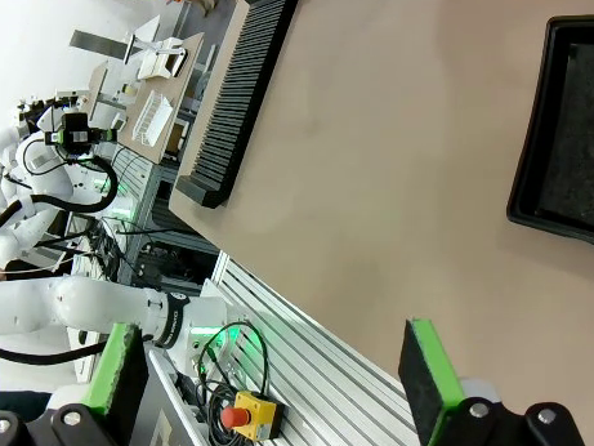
### Guess how far the point at (544, 338) is from the lens. Use m. Tell me briefly.
0.334 m from the camera.

### From the camera's point of view, which is nearer: the point at (442, 416) or the point at (504, 280)? Tell me briefly.
The point at (442, 416), it seems.

### Camera-to-point at (7, 39) range in m? Tell me briefly.
Maybe 3.878 m.

### Could you tell me how far apart the point at (544, 338) and the point at (241, 195) really are in m? Tell me briefly.
Around 0.593 m.

### Distance of the point at (222, 294) relative to the point at (504, 280) in m? Tell me briefly.
~0.801 m

### Judging from the image, how far is the point at (7, 39) from the point at (424, 103) in m? Tell me briefly.
approx 4.933 m

### Hey, which is nearer the camera, the point at (241, 195) or the point at (424, 103)? Tell me briefly.
I'd say the point at (424, 103).

### How far away from the viewer does the point at (222, 294) sit in m? Tell me briefly.
1.086 m or so.

